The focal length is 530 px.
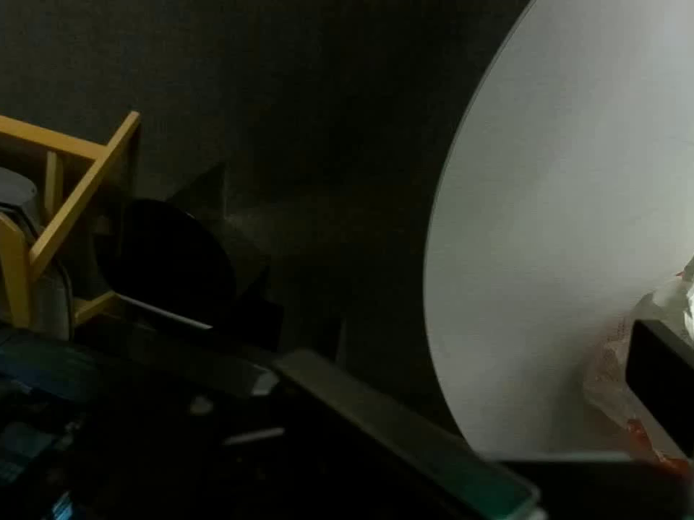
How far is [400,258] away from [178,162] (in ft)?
2.929

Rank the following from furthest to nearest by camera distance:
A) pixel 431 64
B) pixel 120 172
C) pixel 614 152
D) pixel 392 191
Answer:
pixel 120 172 → pixel 392 191 → pixel 431 64 → pixel 614 152

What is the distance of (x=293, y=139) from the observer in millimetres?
1826

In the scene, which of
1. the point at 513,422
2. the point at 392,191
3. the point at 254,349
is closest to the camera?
the point at 513,422

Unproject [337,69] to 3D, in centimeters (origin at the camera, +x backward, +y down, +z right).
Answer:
(-166.1, -59.3, -2.8)

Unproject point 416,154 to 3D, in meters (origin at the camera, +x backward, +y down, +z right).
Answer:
(-1.719, -0.343, 0.227)

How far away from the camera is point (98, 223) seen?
1.971 metres

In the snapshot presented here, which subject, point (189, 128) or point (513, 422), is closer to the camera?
point (513, 422)

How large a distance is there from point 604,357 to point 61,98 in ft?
6.897

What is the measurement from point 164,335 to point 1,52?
4.175 ft

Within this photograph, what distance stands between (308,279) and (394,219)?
458mm

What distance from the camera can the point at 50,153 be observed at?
6.284ft

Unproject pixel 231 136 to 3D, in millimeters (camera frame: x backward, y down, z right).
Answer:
(-1890, -432, -398)

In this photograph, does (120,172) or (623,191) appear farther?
(120,172)

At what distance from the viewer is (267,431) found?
4.38 inches

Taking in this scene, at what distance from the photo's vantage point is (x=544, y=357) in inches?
21.62

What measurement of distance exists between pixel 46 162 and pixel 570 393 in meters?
1.951

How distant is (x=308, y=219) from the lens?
197.0 cm

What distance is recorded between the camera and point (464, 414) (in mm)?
625

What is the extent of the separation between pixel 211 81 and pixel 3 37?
781 millimetres

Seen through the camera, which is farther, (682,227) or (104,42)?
(104,42)

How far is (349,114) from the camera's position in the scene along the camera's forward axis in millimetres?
1721

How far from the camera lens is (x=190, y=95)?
1.860 m
